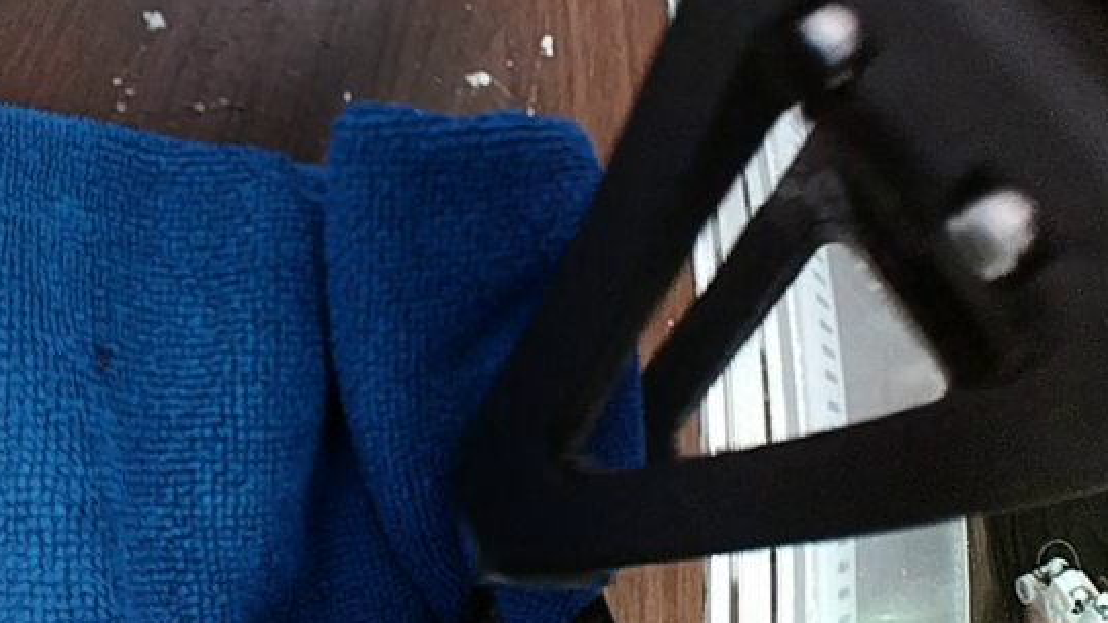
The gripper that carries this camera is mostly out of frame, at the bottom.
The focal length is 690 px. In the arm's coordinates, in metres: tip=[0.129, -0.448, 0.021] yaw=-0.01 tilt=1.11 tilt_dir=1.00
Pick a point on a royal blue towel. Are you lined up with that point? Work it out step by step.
Royal blue towel: at (101, 425)
Going straight down, the gripper lands at: (465, 612)
Offset right in the image ≈ -0.064 m
Offset up in the image ≈ 0.018 m
Image right, in the arm's axes = (cos(yaw), sin(yaw)) = (cos(-0.01), sin(-0.01)) = (1.000, -0.010)
Image up, in the arm's axes = (-sin(yaw), cos(yaw)) = (0.010, 1.000)
Move = offset right × image right + offset up × image up = -0.064 × (1.000, -0.010) + 0.018 × (0.010, 1.000) = (-0.064, 0.019) m
Goal = tip + move = (0.129, -0.448) + (-0.064, 0.019) = (0.065, -0.429) m
Length of the move = √((-0.064)² + 0.019²) = 0.067 m
Lined up (within 0.02 m)? 0.067 ≥ 0.02, so no
